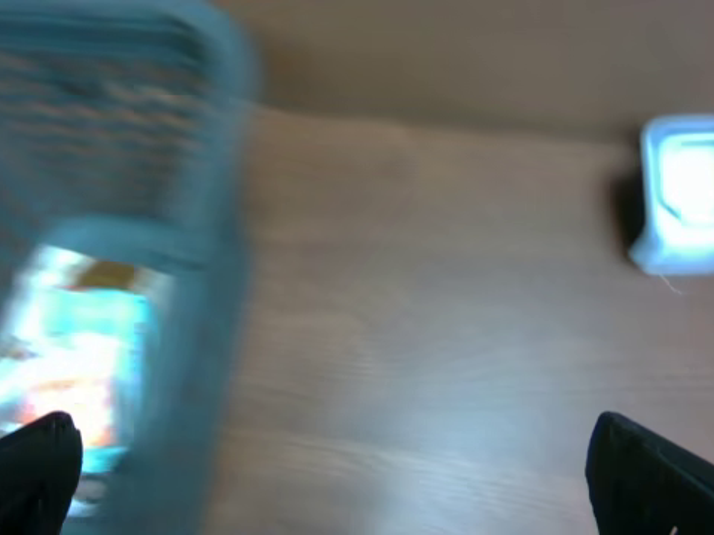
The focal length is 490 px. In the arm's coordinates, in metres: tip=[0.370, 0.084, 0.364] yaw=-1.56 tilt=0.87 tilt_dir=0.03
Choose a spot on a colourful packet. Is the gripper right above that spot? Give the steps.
Colourful packet: at (72, 364)
Spot straight below the gripper: (334, 471)
Offset right in the picture ≈ -0.236 m
Offset up in the picture ≈ 0.085 m
Picture right, in the arm's axes = (cos(yaw), sin(yaw)) = (cos(-1.56), sin(-1.56)) = (0.011, -1.000)
Picture up, in the arm's axes = (-sin(yaw), cos(yaw)) = (1.000, 0.011)
Move = offset right × picture right + offset up × picture up = -0.236 × (0.011, -1.000) + 0.085 × (1.000, 0.011) = (0.082, 0.237) m
Goal = tip + move = (0.370, 0.084) + (0.082, 0.237) = (0.452, 0.321) m
Length of the move = √(0.082² + 0.237²) = 0.251 m
Lined up (within 0.02 m)? 0.251 ≥ 0.02, so no
